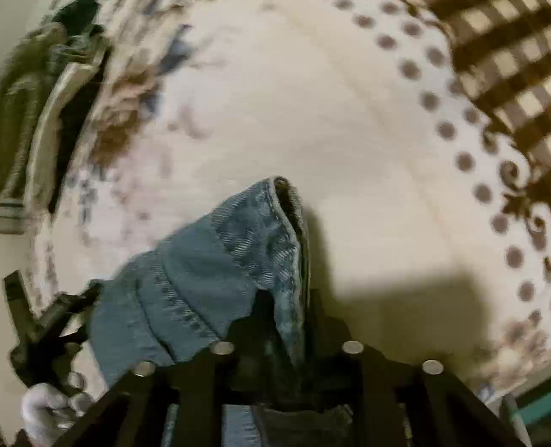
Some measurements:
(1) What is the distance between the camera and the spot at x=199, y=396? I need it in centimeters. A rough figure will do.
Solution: 6
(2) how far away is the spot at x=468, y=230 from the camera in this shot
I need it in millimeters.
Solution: 110
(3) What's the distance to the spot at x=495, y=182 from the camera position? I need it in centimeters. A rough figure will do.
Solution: 10
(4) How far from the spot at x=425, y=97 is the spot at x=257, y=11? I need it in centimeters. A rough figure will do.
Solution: 16
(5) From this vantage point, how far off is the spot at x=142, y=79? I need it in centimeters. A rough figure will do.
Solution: 24
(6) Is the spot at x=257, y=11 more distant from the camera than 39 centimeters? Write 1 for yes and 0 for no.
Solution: 0
